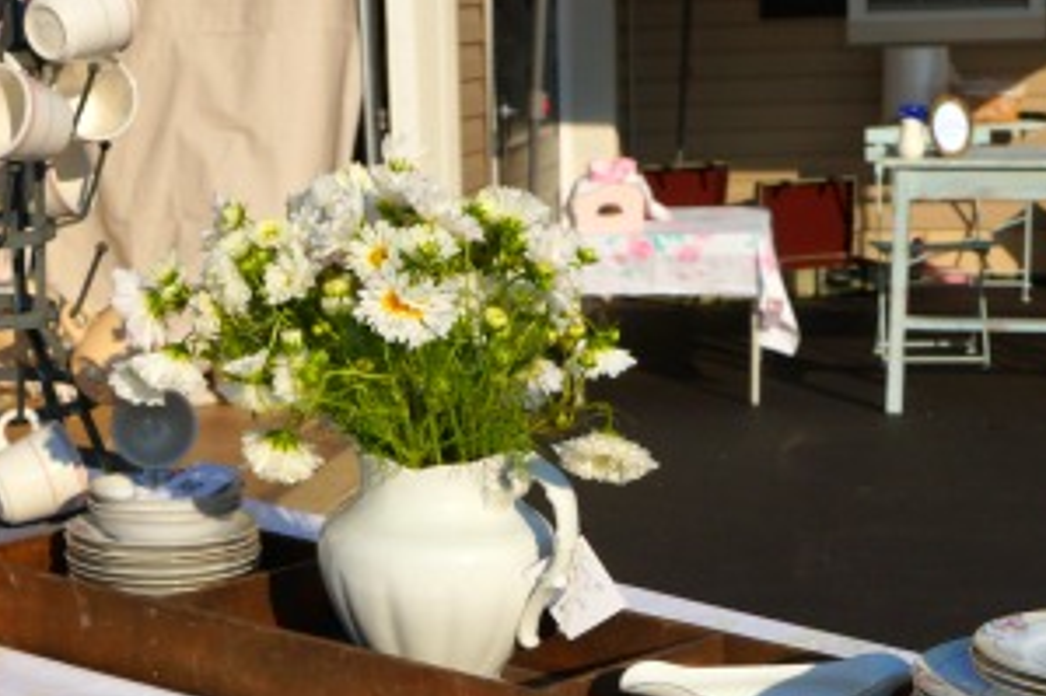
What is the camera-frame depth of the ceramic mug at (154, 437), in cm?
236.0
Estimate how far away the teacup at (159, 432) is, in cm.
236.0
